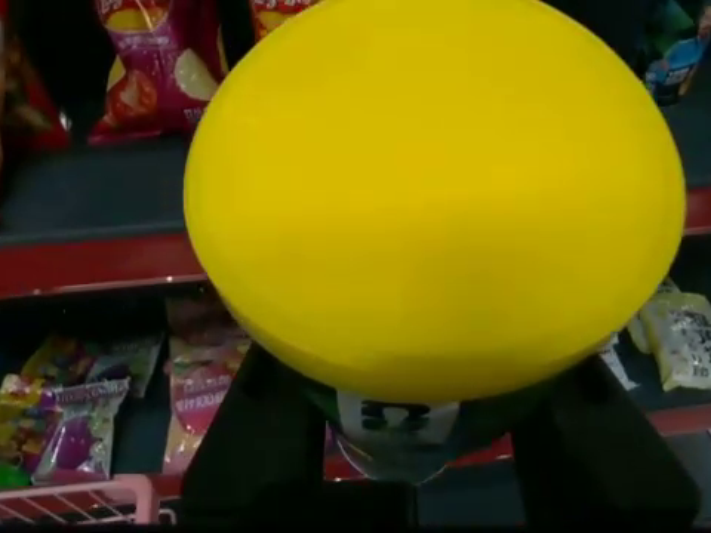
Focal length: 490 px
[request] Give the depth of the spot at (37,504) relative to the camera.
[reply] Around 462 mm.
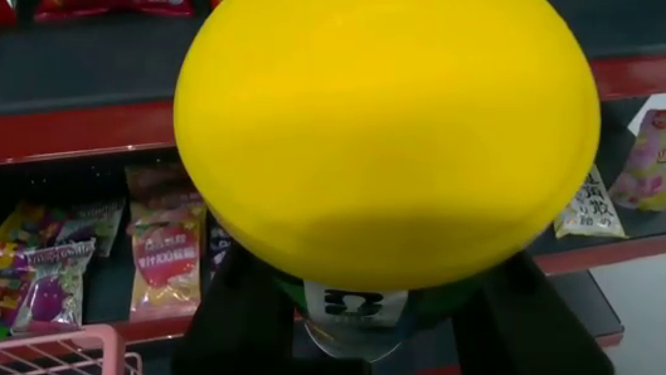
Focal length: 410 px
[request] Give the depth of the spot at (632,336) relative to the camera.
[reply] Around 1190 mm.
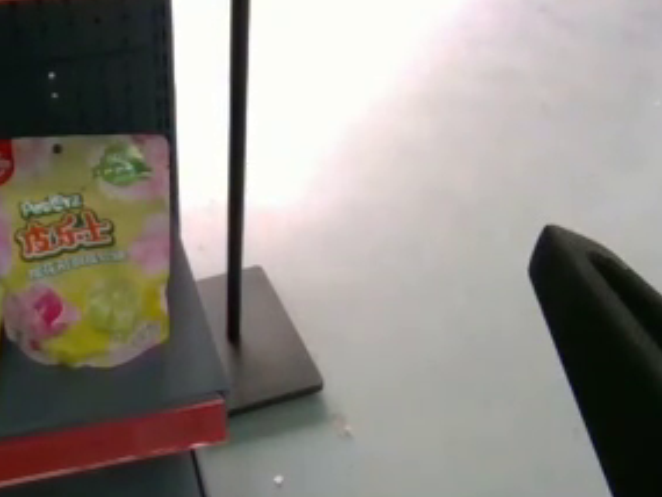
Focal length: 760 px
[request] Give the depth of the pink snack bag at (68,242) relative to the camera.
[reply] Around 584 mm.
